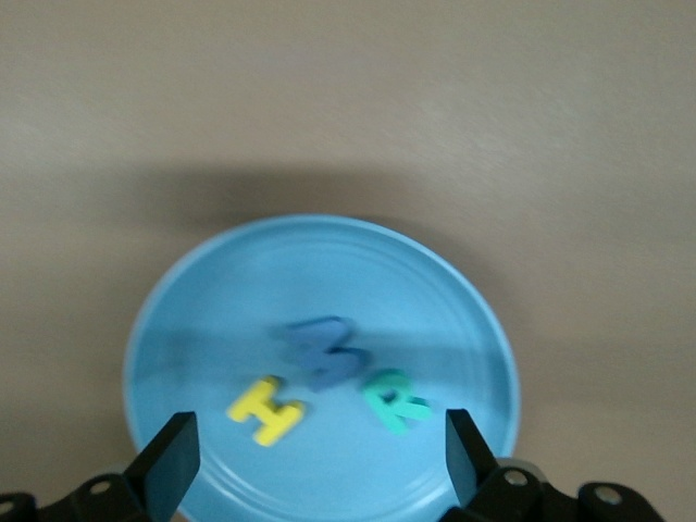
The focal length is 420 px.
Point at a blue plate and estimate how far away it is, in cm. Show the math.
Pixel: (211, 325)
Opposite edges: (125, 368), (514, 368)
Size in the image = 514 - 125 = 389 px
Actual size ~ 19.2 cm
Distance = focal length * actual size / size in the image = 420 * 19.2 / 389 = 20.7 cm
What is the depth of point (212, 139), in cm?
21.1
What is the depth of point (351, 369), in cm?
22.1
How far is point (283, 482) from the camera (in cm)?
24.2
